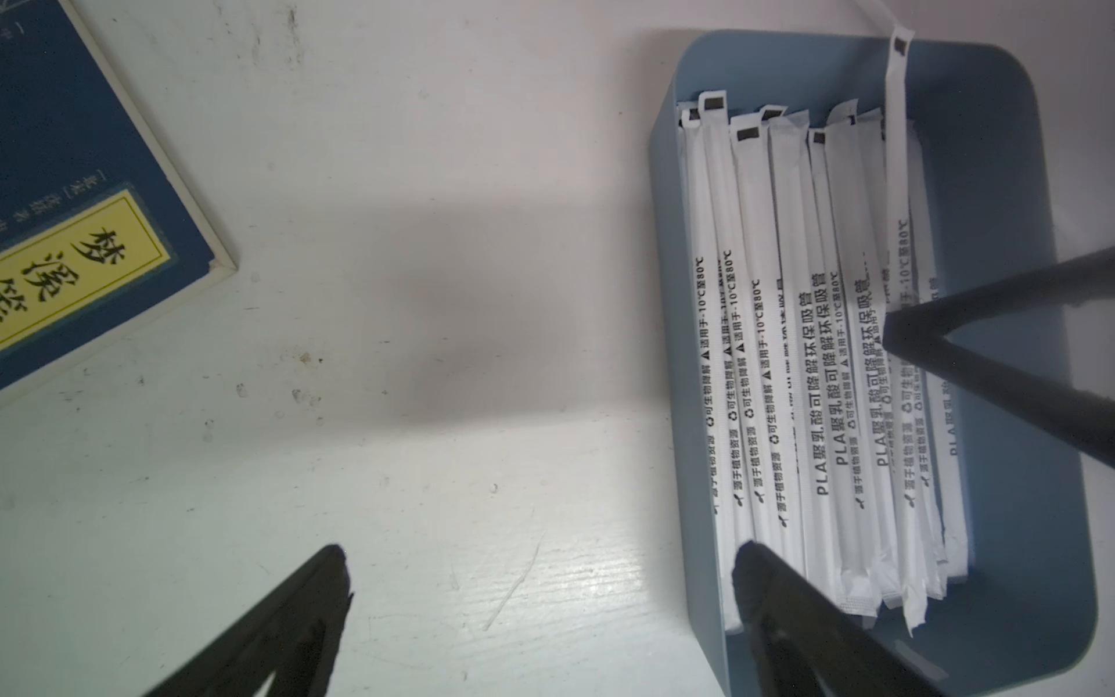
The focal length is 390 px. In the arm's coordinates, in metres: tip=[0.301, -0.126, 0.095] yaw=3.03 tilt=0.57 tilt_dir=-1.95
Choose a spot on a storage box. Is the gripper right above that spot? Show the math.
Storage box: pixel (995, 182)
Going straight down, the gripper lands at: (521, 475)
Gap right in the picture ≈ 0.242 m
Gap up in the picture ≈ 0.136 m
Picture right, in the arm's axes = (cos(yaw), sin(yaw)) = (cos(3.03), sin(3.03)) = (-0.994, 0.111)
Picture up, in the arm's axes = (-sin(yaw), cos(yaw)) = (-0.111, -0.994)
Move = gap right * picture right + gap up * picture up = 0.242 * (-0.994, 0.111) + 0.136 * (-0.111, -0.994) = (-0.256, -0.108) m
Goal = tip + move = (0.301, -0.126) + (-0.256, -0.108) = (0.045, -0.234) m
Length of the move = sqrt((-0.256)^2 + (-0.108)^2) = 0.278 m
Lined up (within 0.02 m)? 0.278 >= 0.02, so no
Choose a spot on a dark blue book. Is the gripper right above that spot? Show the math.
Dark blue book: pixel (90, 182)
Going straight down, the gripper lands at: (521, 475)
Gap right in the picture ≈ -0.169 m
Gap up in the picture ≈ 0.113 m
Picture right, in the arm's axes = (cos(yaw), sin(yaw)) = (cos(3.03), sin(3.03)) = (-0.994, 0.111)
Picture up, in the arm's axes = (-sin(yaw), cos(yaw)) = (-0.111, -0.994)
Move = gap right * picture right + gap up * picture up = -0.169 * (-0.994, 0.111) + 0.113 * (-0.111, -0.994) = (0.155, -0.131) m
Goal = tip + move = (0.301, -0.126) + (0.155, -0.131) = (0.456, -0.257) m
Length of the move = sqrt(0.155^2 + (-0.131)^2) = 0.203 m
Lined up (within 0.02 m)? 0.203 >= 0.02, so no
